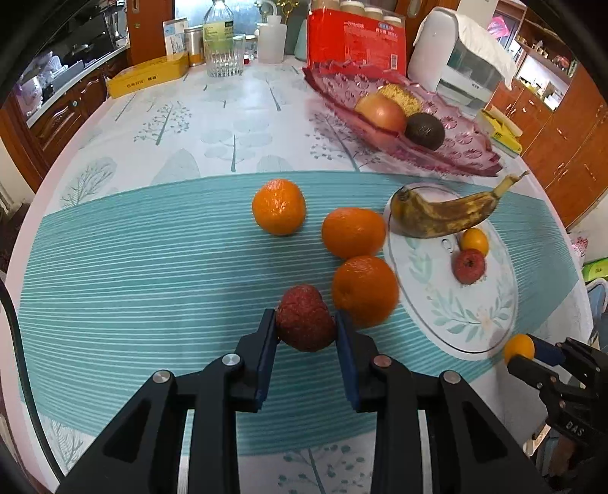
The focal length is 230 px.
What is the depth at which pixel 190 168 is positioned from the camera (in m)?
0.205

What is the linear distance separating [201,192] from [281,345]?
0.148 m

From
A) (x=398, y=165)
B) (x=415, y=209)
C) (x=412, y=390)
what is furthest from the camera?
(x=398, y=165)

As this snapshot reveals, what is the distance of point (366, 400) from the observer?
0.207 feet

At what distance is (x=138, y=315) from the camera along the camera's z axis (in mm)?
136

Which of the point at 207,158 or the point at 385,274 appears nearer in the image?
the point at 385,274

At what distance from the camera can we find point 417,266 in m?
0.187

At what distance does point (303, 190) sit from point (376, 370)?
0.170 meters

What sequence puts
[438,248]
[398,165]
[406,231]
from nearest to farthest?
[406,231], [438,248], [398,165]

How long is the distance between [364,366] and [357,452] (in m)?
0.100

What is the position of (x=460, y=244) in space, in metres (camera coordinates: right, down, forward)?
(0.163, -0.014, 0.202)

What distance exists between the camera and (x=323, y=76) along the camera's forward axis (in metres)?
0.244

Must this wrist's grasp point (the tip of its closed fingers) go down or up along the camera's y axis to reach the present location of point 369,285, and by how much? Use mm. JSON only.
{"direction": "up", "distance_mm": 19}

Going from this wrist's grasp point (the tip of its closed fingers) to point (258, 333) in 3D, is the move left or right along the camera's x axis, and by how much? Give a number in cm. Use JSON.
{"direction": "left", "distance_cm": 1.9}

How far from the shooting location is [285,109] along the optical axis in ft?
0.920

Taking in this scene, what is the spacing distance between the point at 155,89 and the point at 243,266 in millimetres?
452

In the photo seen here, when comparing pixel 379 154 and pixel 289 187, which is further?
pixel 379 154

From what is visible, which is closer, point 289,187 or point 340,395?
point 340,395

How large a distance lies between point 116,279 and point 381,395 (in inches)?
7.71

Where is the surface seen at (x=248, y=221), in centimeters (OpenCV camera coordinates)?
(-4.4, -2.9, 18.4)

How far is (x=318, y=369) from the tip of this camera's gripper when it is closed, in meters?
0.041

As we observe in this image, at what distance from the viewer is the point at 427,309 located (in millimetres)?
169

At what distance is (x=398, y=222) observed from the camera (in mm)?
165

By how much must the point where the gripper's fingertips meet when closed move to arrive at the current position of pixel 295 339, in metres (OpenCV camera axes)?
(-0.003, 0.004, -0.023)

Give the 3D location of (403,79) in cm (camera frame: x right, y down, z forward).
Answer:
(17.4, -30.6, 28.7)

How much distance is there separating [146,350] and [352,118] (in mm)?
246

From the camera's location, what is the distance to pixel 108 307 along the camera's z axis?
0.133m
